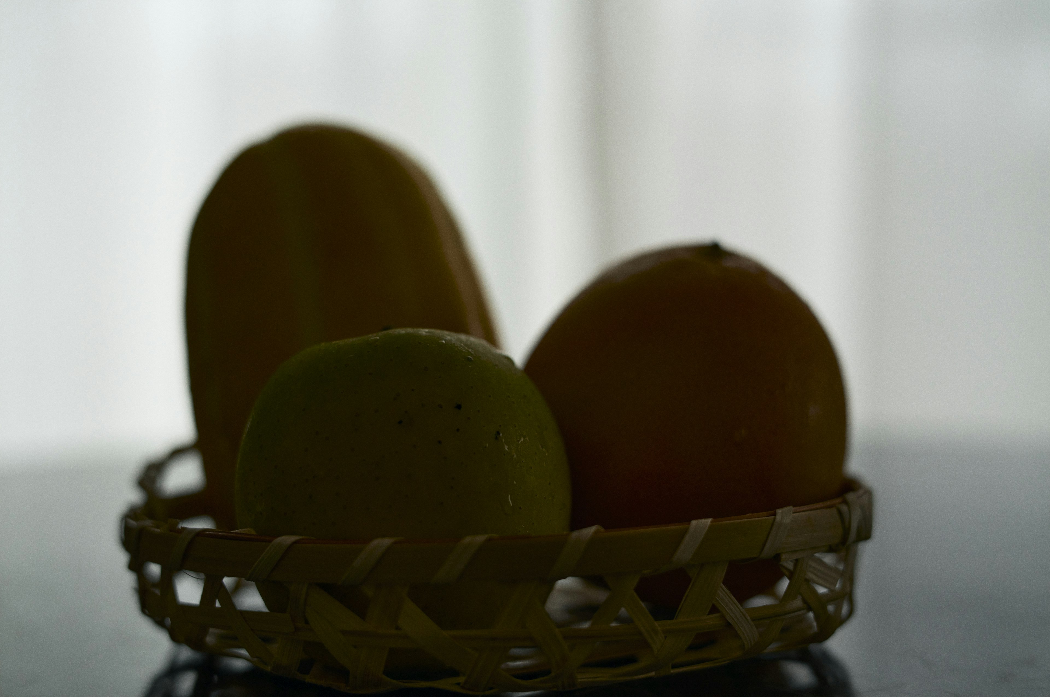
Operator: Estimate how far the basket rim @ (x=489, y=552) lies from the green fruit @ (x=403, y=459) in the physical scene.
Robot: 38 millimetres
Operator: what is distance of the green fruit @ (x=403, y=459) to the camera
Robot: 298 millimetres
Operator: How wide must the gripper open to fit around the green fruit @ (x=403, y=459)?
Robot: 82 millimetres
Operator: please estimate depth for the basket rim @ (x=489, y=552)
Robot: 273 millimetres
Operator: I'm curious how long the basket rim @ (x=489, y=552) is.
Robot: 174 millimetres
